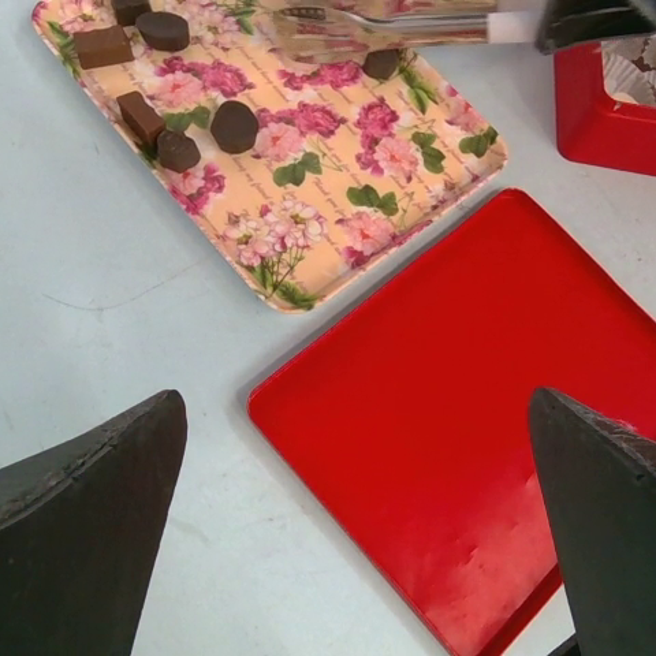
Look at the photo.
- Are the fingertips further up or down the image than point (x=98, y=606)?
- Up
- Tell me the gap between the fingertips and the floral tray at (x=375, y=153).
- 30.4 centimeters
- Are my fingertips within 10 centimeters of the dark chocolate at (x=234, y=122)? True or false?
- False
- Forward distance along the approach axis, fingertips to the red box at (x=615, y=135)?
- 28.7 centimeters
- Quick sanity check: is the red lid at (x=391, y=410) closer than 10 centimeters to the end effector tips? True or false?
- False
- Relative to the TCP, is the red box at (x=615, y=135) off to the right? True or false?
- True
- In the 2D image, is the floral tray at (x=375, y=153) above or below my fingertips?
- Above
